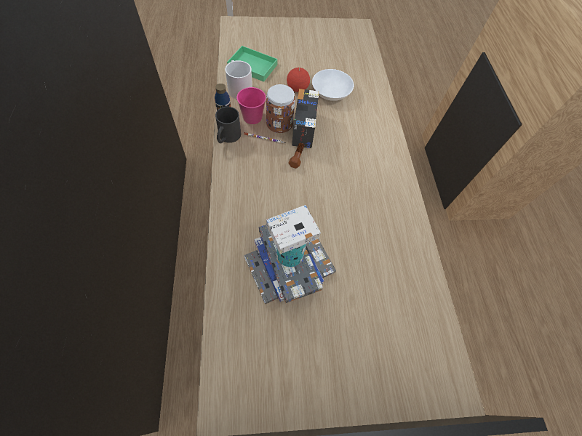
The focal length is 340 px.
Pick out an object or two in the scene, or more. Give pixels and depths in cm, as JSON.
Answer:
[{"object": "tray", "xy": [256, 62], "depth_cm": 126.4}, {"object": "box", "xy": [292, 229], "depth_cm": 70.8}, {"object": "mug", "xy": [238, 82], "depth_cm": 111.0}, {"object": "bolt", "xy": [295, 158], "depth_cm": 102.3}]

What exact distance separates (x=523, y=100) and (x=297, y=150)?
3.617 ft

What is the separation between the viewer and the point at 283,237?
0.698 meters

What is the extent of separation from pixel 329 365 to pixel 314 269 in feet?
0.721

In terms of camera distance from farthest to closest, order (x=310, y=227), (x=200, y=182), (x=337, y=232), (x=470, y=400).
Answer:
(x=200, y=182)
(x=337, y=232)
(x=470, y=400)
(x=310, y=227)

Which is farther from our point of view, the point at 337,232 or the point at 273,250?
the point at 337,232

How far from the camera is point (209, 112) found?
2388 millimetres

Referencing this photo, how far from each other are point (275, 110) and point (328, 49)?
1.618 ft

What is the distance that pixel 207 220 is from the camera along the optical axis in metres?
1.984

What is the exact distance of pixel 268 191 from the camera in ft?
3.275

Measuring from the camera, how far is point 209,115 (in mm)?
2375

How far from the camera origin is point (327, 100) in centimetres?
119.3

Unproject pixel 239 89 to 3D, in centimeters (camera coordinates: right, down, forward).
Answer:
(-17.0, -42.7, 113.6)

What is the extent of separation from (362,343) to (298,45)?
3.639 ft

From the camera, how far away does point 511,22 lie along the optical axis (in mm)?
1523

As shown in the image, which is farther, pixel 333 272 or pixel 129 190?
pixel 129 190

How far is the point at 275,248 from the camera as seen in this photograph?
849 millimetres

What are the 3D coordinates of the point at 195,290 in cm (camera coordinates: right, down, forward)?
(-49.9, 37.8, 178.4)
